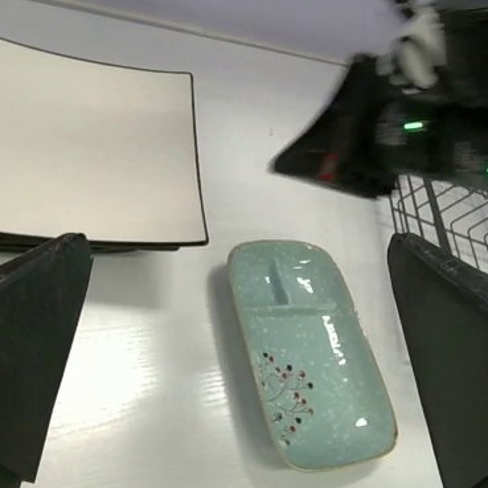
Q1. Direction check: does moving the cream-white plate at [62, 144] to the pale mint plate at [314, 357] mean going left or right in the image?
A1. Right.

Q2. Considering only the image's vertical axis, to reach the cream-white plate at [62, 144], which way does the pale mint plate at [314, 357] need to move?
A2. Up.

